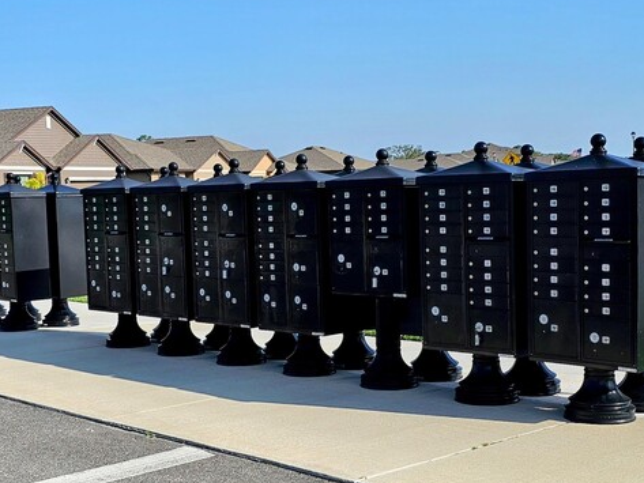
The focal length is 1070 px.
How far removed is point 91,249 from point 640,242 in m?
7.15

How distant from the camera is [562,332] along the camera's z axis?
8.04 metres

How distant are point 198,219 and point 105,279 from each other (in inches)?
79.4

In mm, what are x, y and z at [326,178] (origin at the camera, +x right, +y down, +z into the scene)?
(37, -579, 9964)

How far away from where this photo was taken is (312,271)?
9.93 meters

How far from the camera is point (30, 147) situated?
53.7m

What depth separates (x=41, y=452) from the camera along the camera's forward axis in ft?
24.7

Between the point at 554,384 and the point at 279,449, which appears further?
the point at 554,384

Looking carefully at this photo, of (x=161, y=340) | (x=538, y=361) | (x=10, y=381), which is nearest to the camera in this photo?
(x=538, y=361)

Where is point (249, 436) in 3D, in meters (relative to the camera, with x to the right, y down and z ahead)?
(-0.53, 1.42, 7.80)

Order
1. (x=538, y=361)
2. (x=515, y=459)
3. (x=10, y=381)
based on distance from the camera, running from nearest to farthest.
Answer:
(x=515, y=459)
(x=538, y=361)
(x=10, y=381)

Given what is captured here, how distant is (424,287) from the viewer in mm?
8917

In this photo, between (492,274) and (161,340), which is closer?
(492,274)

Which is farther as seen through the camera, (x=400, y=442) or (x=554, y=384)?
(x=554, y=384)

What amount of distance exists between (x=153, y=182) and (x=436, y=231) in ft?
14.3

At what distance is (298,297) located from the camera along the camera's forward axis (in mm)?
10044

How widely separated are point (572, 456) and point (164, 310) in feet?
19.1

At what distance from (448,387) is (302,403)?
4.60 feet

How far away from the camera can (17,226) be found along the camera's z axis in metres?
13.9

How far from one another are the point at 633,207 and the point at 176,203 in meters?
5.38

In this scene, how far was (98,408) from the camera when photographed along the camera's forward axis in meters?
8.95

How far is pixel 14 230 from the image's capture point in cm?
1392

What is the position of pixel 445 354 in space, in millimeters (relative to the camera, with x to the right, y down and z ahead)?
(1140, 1041, 9930)
